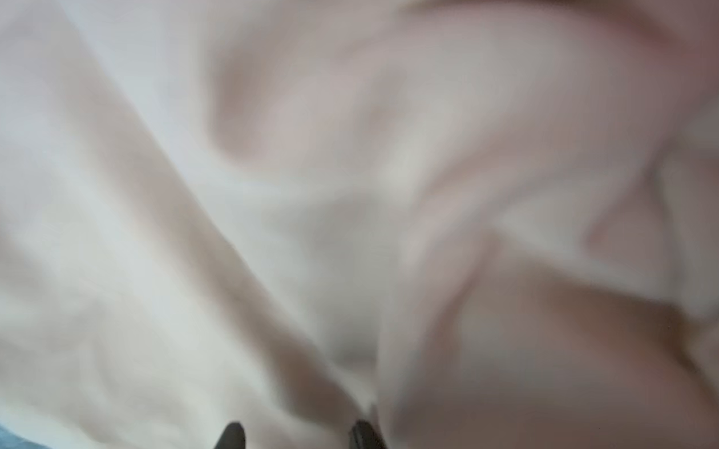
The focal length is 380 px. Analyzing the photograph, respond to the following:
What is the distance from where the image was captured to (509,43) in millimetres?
67

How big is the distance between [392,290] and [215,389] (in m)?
0.062

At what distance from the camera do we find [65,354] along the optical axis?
11.8 centimetres

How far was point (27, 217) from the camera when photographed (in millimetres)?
108

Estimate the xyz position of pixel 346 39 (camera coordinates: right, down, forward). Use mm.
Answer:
(-3, -32, 71)

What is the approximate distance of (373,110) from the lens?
0.071 metres

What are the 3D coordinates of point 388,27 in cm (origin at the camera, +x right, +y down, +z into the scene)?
(0.4, -3.2, 6.9)

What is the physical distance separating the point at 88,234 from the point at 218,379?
56 millimetres

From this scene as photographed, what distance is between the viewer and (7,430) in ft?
0.498

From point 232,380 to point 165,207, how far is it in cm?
5.0

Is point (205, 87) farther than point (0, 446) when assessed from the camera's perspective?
No

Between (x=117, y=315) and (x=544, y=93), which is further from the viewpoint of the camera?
(x=117, y=315)

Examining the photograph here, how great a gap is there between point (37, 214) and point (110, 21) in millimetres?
68

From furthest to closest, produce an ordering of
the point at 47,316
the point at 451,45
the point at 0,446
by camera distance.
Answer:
the point at 0,446
the point at 47,316
the point at 451,45

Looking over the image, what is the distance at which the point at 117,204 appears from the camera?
0.093m

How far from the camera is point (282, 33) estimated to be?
0.232 ft

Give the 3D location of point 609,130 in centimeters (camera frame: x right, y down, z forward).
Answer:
(3.9, -1.4, 7.0)

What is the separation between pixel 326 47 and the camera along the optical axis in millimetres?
71

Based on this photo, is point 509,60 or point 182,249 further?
point 182,249

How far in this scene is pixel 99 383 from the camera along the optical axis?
0.117m

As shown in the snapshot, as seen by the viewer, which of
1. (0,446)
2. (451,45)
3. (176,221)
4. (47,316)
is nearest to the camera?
(451,45)

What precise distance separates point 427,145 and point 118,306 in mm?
100

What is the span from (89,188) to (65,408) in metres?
0.082
